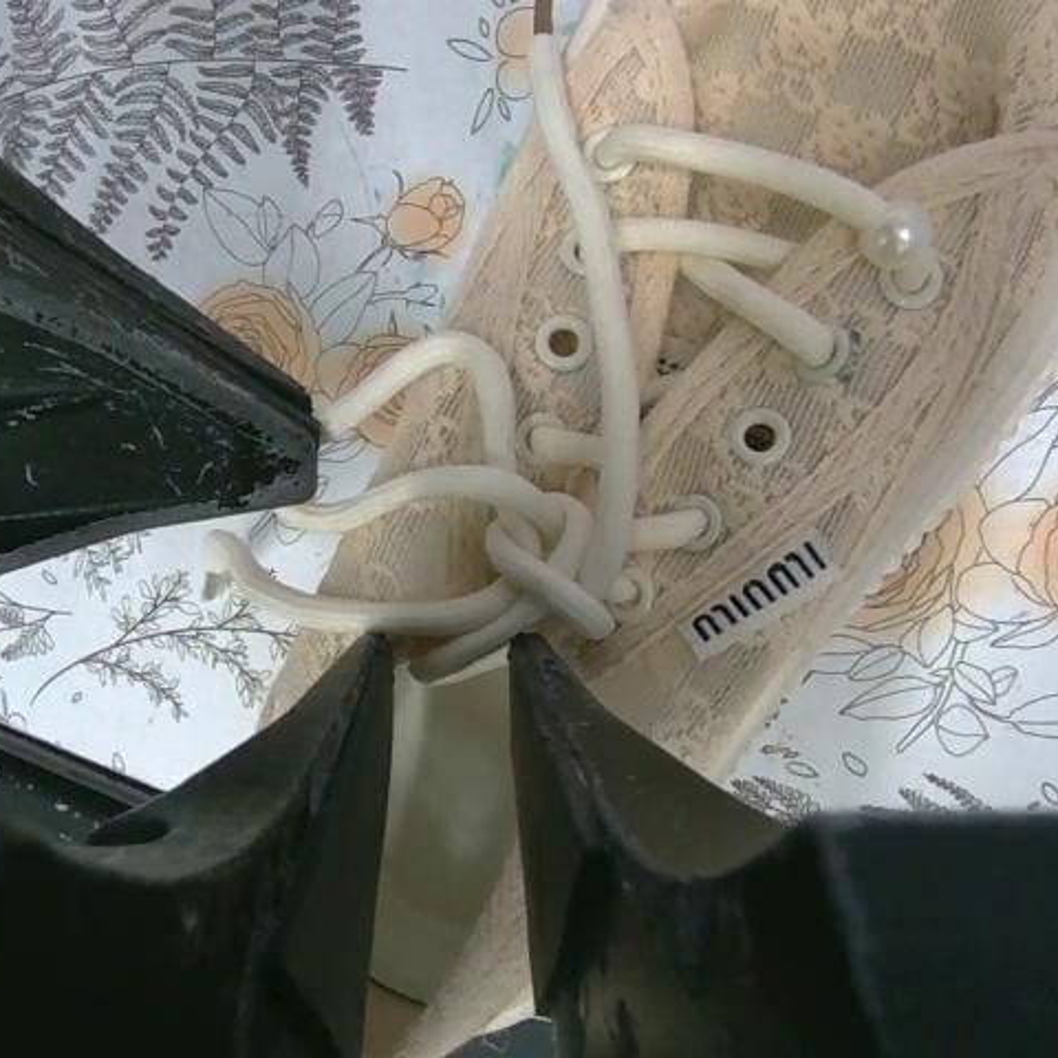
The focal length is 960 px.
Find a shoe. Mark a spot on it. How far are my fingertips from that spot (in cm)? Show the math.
Where the fingertips would meet: at (449, 657), depth ≈ 14.9 cm
Shoe: at (695, 435), depth ≈ 14.3 cm
Forward = object depth − fingertip depth = 14.3 − 14.9 = -0.6 cm
Right of the fingertips ≈ 3.7 cm
Down from the fingertips ≈ -3.4 cm
Distance = √(forward² + right² + down²) = √((-0.6)² + 3.7² + (-3.4)²) = 5.1 cm
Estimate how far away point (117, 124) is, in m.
0.245
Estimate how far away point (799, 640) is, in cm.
14.2
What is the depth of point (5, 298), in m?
0.113
